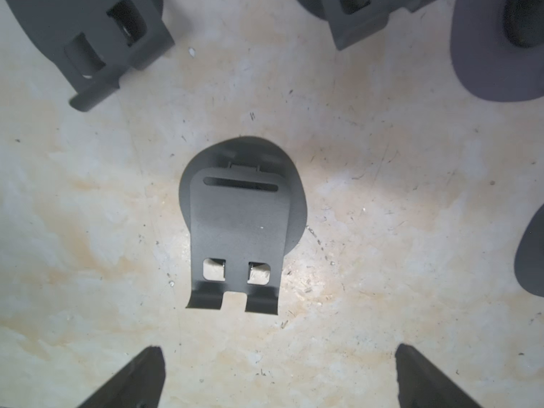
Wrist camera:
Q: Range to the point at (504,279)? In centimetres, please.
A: Roughly 17 centimetres.
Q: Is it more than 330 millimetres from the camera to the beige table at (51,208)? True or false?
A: False.
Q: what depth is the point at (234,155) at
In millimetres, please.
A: Roughly 156 millimetres.
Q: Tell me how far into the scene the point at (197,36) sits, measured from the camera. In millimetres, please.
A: Roughly 140 millimetres.
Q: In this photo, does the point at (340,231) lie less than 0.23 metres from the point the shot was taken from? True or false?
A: True.
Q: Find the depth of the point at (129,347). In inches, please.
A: Roughly 8 inches.
